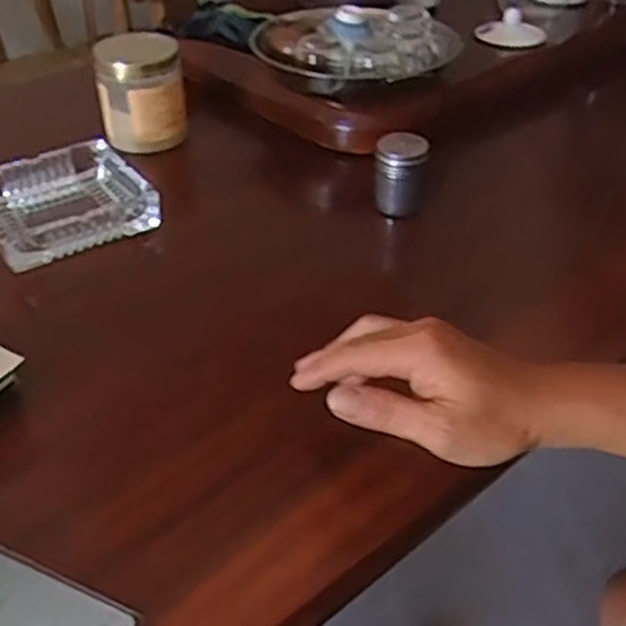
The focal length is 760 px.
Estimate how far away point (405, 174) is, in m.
0.723
